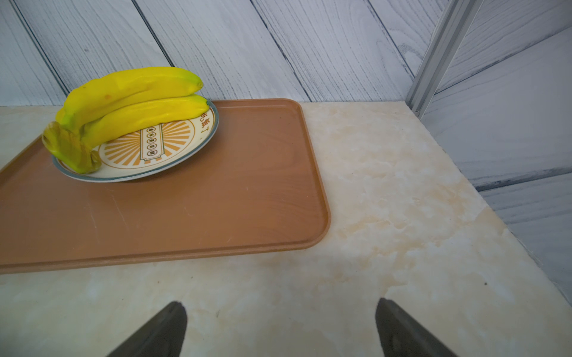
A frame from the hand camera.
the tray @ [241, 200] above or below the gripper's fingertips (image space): above
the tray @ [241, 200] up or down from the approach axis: down
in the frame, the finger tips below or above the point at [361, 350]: above
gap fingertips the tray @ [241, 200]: 6 inches
